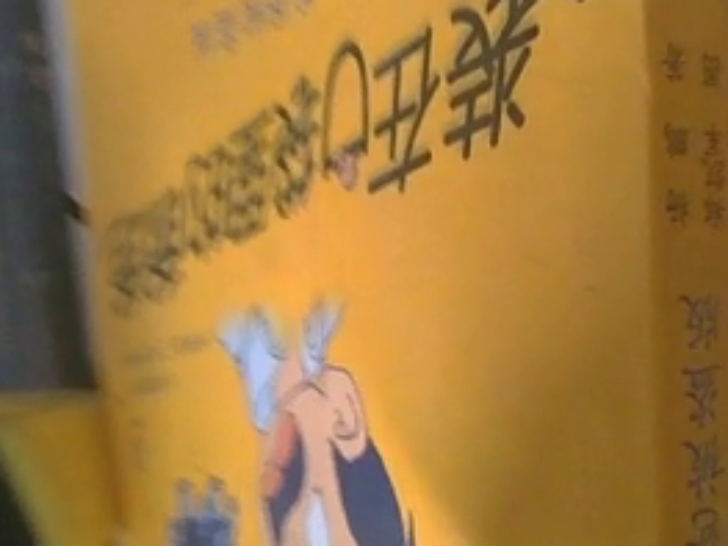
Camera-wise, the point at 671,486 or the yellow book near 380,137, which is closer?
The point at 671,486 is closest.
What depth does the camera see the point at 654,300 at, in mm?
I'd estimate 88 mm.
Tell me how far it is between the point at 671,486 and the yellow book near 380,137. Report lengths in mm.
Close to 50 mm.
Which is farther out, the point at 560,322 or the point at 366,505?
The point at 366,505 is farther.
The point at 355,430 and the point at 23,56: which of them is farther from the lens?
The point at 23,56, it's more distant.
